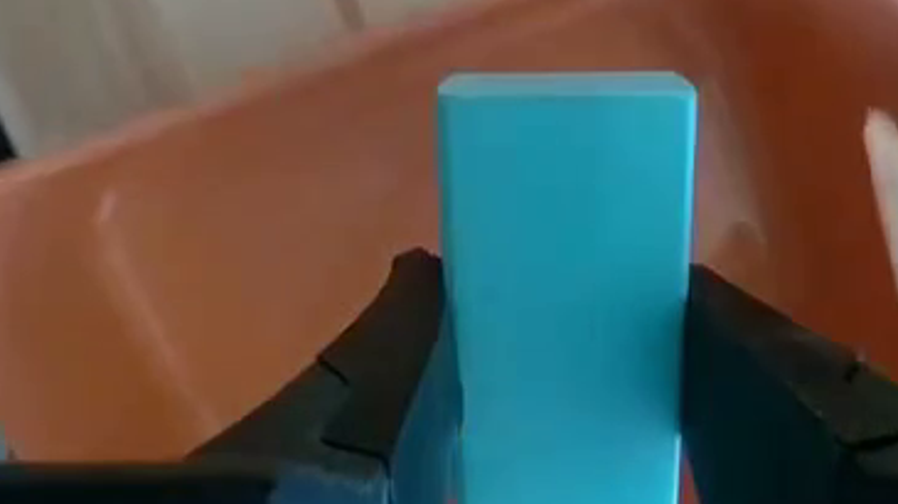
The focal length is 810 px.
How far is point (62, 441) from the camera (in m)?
0.192
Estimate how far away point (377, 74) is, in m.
0.202
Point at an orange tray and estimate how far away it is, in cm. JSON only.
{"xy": [102, 293], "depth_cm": 22.0}
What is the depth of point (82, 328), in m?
0.214
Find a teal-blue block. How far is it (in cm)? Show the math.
Pixel: (567, 146)
Edges: (453, 311), (682, 311)
Size in pixels = 682 − 453 = 229 px
Real size ≈ 2.6 cm
Depth = focal length × real size / size in pixels = 810 × 2.6 / 229 = 9.2 cm
